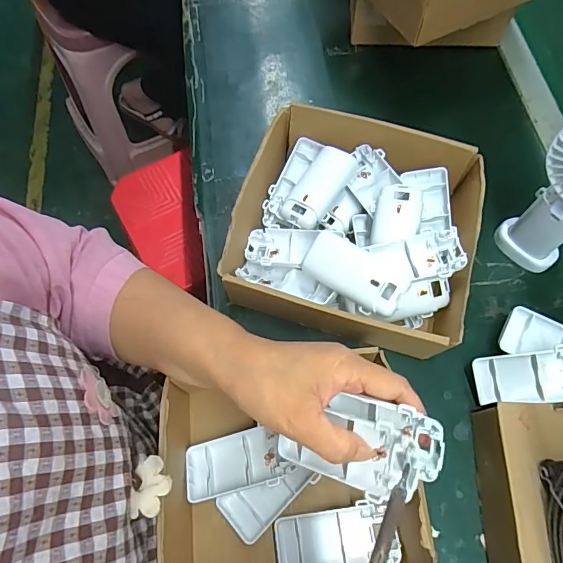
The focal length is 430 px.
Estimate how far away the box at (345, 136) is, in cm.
42.2
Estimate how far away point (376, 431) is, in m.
0.28
